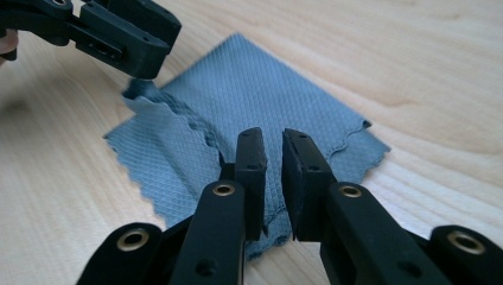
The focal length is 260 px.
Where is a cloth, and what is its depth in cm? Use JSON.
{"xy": [237, 92], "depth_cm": 16.8}
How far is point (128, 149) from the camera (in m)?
0.16
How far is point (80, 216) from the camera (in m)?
0.14
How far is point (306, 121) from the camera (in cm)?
14.4
